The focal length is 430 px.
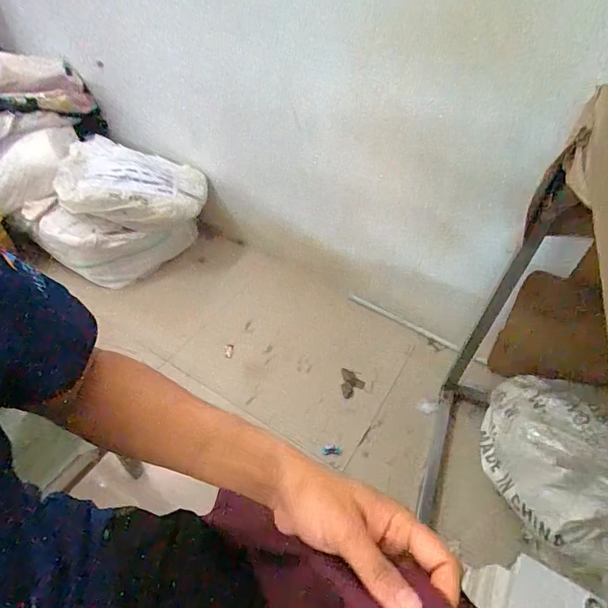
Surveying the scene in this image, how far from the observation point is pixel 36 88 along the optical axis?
4.384ft

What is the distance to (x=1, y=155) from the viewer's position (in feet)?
4.153

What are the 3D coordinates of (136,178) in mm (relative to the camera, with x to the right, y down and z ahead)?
(-508, -381, 1293)

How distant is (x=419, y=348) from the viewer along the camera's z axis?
1.361 m

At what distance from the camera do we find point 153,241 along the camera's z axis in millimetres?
1386

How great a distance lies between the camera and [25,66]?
136.0cm

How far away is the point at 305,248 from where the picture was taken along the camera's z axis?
1.506 meters

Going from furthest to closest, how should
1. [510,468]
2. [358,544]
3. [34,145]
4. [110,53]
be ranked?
1. [110,53]
2. [34,145]
3. [510,468]
4. [358,544]

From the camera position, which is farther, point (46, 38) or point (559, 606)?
point (46, 38)

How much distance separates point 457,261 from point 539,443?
0.491 meters

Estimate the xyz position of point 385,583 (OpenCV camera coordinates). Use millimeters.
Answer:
(48, 165, 251)

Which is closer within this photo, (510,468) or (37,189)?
(510,468)

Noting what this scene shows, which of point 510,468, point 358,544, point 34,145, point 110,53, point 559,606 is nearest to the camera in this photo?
point 358,544

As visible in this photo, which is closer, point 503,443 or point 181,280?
point 503,443

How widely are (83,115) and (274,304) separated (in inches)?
34.64

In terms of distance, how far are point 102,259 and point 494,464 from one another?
1270mm

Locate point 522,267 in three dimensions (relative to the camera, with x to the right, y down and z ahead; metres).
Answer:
(0.517, -0.086, 1.005)

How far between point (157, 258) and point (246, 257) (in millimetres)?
306

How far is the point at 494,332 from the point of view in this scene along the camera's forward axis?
1.205 meters

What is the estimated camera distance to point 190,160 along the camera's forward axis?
61.95 inches

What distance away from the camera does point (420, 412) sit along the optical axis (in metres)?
1.173

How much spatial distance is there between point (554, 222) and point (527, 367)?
0.530 metres

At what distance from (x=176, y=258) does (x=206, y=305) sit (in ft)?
0.667
